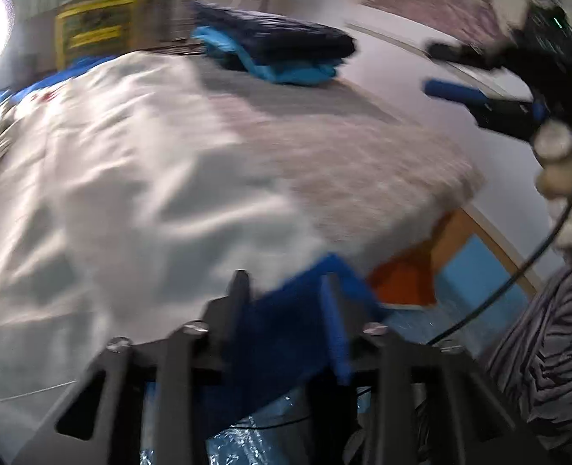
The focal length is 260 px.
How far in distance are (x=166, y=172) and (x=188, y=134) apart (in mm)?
71

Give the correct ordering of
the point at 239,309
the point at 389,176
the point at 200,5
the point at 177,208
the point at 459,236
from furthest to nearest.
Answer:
the point at 459,236 → the point at 200,5 → the point at 389,176 → the point at 177,208 → the point at 239,309

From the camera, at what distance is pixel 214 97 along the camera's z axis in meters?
0.343

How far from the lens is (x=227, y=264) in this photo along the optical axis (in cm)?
16.7

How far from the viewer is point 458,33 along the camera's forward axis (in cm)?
59.9

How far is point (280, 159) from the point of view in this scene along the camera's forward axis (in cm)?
25.9

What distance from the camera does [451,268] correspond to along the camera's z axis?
0.709 m

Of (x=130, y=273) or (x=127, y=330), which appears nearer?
(x=127, y=330)

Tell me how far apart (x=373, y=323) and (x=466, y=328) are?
767mm

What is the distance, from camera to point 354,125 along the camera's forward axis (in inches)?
14.86

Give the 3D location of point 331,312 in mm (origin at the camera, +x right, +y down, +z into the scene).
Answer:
(17, 30, 94)

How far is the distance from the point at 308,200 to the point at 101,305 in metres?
0.180

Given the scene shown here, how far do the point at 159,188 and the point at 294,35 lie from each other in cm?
40.3

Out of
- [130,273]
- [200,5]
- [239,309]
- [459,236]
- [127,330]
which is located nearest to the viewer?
[239,309]

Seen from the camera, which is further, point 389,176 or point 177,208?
point 389,176

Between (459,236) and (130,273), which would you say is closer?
(130,273)

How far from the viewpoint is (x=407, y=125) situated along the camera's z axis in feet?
1.536

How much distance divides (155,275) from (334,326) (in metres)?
0.117

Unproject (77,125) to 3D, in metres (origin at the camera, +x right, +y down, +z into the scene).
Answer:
(-0.269, -0.131, 0.234)

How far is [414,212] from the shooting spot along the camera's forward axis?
257 millimetres

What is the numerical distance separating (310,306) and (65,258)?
0.168m

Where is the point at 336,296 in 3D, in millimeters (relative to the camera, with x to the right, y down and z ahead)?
(20, 25, 100)

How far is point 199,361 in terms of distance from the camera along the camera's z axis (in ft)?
0.226
